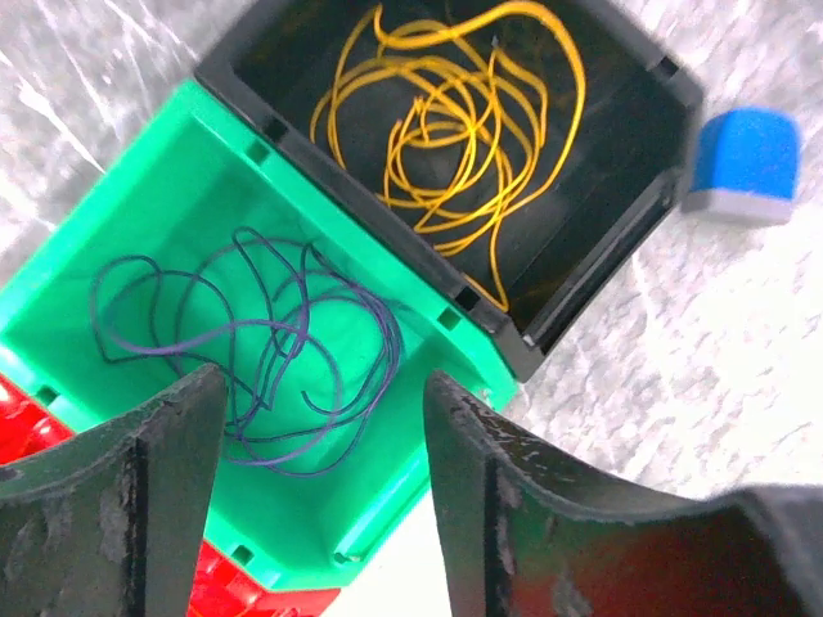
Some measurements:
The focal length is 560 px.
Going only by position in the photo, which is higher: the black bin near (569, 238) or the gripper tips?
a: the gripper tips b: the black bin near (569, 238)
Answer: b
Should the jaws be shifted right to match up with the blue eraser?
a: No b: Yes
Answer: b
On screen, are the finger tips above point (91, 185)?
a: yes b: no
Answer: b
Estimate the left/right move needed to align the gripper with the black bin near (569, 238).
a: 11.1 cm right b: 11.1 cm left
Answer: a
